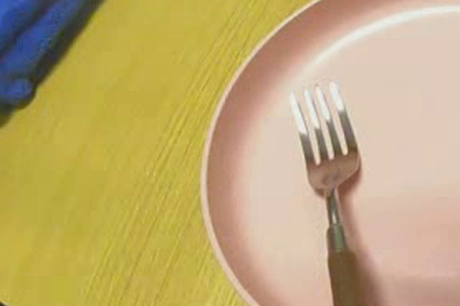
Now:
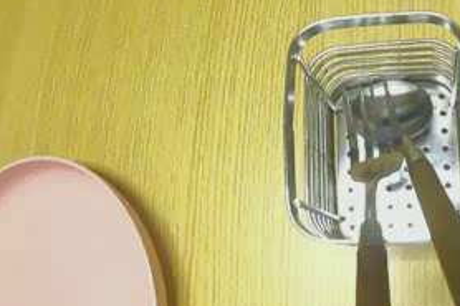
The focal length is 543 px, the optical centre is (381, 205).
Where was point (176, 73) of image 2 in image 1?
out of view
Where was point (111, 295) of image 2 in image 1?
out of view
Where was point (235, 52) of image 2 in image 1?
out of view
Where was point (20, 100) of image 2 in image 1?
out of view
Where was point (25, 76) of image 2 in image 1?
out of view
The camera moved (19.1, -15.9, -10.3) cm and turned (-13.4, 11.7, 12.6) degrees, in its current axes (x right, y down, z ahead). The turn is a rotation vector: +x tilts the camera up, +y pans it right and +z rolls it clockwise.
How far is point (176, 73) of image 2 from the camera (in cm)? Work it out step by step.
Match in image 1: out of view, so can't triangulate
Estimated depth ≈ 34.5 cm
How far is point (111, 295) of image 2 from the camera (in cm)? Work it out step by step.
Match in image 1: out of view, so can't triangulate
Estimated depth ≈ 32.1 cm
